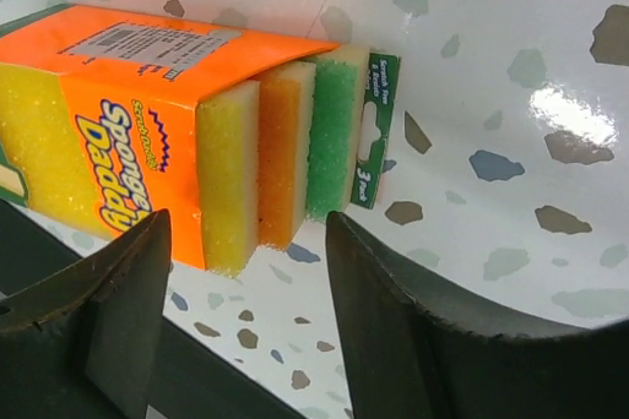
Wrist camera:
### If you want to line up with the orange pack, is it a left or a right move?
left

### What is the depth gap between the gripper fingertips and the orange pack, along the approach direction only? Give it in inches.
1.4 in

